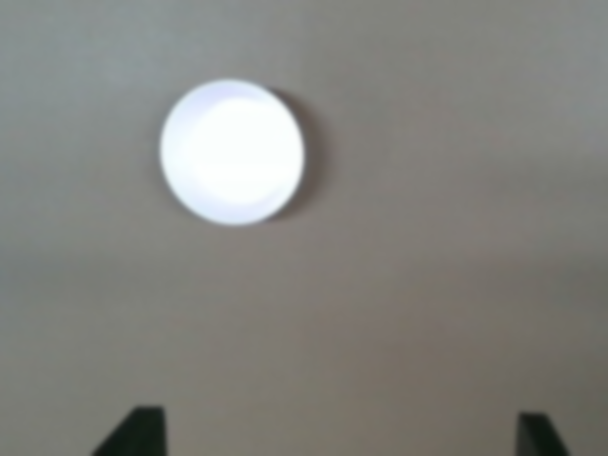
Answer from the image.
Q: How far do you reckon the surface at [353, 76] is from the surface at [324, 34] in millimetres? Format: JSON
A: {"result_mm": 43}
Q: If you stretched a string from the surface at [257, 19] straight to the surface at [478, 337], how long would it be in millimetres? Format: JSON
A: {"result_mm": 352}
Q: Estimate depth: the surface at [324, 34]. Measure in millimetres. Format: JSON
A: {"result_mm": 517}
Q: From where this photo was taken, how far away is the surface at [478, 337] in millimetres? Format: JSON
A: {"result_mm": 550}
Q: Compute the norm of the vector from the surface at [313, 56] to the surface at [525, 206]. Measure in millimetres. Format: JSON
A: {"result_mm": 232}
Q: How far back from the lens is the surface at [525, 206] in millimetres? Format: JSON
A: {"result_mm": 520}
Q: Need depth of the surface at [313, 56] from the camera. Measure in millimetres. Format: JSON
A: {"result_mm": 522}
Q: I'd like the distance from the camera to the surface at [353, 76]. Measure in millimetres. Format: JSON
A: {"result_mm": 521}
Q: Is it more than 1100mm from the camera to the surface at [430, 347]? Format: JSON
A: {"result": false}
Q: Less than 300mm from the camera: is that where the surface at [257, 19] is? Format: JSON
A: {"result": false}
